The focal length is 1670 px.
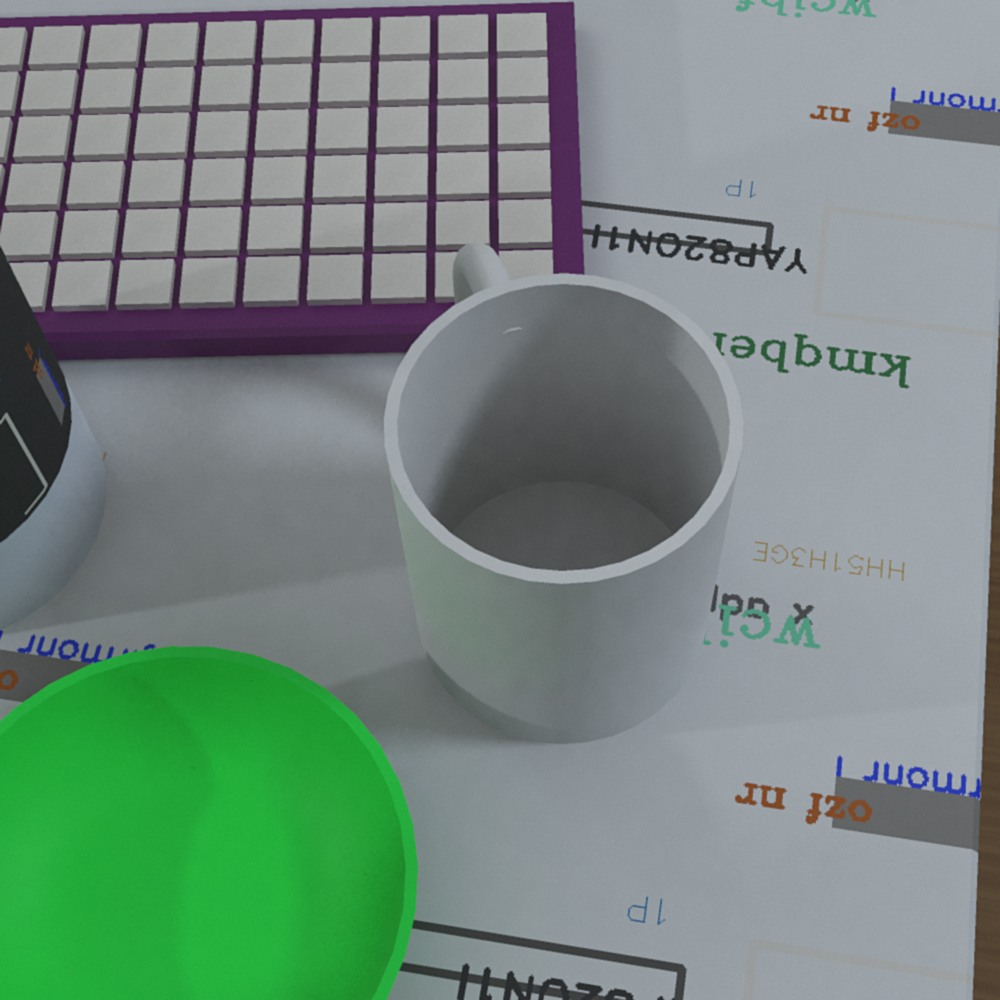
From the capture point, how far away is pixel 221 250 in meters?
0.504

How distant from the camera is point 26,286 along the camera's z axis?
0.499 meters

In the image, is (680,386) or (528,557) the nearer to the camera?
(680,386)

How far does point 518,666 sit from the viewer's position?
401 mm

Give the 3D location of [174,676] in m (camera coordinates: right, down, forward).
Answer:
(-0.084, 0.046, 0.432)

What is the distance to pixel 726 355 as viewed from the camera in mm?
500

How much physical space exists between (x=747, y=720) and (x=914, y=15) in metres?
0.260

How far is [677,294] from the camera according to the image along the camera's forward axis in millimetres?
511

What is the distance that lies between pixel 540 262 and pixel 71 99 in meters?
0.163

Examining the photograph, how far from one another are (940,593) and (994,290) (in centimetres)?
10.5

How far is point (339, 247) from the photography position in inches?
19.80

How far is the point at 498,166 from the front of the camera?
1.690 feet

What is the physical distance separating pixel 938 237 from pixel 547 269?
0.125 metres

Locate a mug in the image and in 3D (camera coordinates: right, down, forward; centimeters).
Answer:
(561, 481), at (1.8, -0.5, 47.7)

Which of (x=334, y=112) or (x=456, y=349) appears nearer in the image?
(x=456, y=349)

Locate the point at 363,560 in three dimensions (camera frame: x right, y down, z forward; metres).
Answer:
(-0.039, 0.017, 0.472)

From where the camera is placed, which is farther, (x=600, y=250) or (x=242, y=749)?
(x=600, y=250)

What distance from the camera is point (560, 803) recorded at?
437 mm
